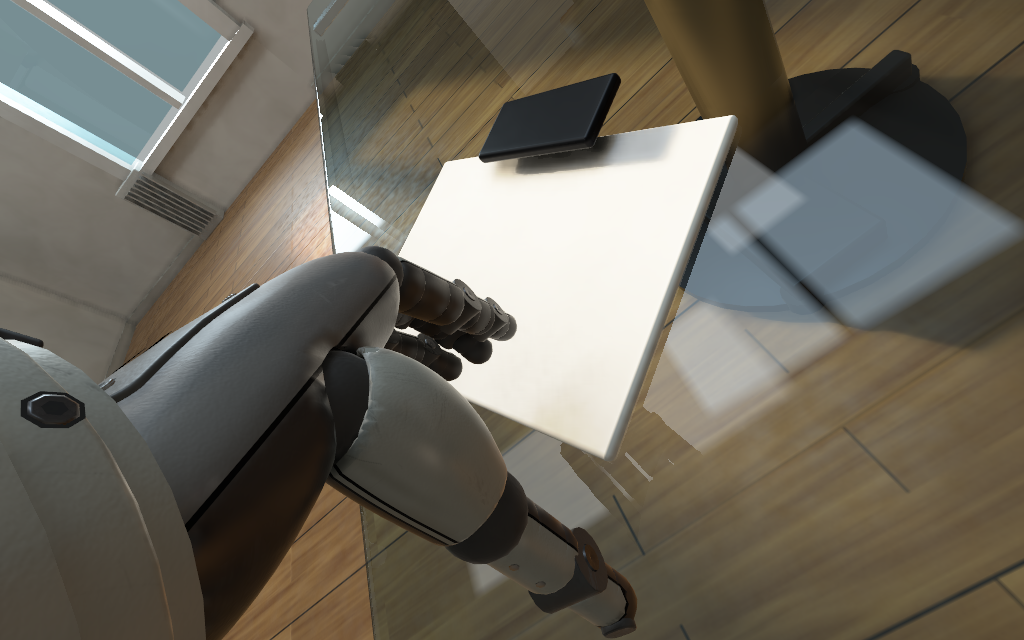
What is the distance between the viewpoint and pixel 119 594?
35 millimetres

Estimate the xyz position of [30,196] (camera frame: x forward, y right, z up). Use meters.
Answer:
(3.944, -4.016, 1.030)

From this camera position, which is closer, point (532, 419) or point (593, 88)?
point (532, 419)

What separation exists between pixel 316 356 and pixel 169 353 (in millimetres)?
18

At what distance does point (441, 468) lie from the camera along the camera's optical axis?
79mm

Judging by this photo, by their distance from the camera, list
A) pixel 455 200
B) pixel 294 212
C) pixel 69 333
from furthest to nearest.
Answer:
pixel 69 333, pixel 294 212, pixel 455 200

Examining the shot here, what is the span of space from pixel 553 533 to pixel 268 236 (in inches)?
143.79

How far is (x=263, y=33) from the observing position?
12.278ft

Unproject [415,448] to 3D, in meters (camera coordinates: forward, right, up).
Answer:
(0.076, -0.015, -0.021)

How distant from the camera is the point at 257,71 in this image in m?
3.89

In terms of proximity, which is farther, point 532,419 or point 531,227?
point 531,227

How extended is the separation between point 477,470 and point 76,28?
5002mm

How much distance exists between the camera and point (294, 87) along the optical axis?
13.282ft

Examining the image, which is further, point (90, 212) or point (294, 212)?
point (90, 212)

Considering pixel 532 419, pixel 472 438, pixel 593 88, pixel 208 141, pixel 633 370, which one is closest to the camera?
pixel 472 438

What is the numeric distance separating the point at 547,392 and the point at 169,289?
5.59 metres

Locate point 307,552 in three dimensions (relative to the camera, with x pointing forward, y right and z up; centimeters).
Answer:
(151.1, -65.3, -74.3)

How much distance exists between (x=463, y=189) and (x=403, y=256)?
6.4 centimetres

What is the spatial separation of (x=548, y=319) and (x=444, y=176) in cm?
18.0

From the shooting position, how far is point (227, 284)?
3.41 m

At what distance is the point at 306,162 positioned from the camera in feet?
11.36

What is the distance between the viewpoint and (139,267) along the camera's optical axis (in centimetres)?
460.7

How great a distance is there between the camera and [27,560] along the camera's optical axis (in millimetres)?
30
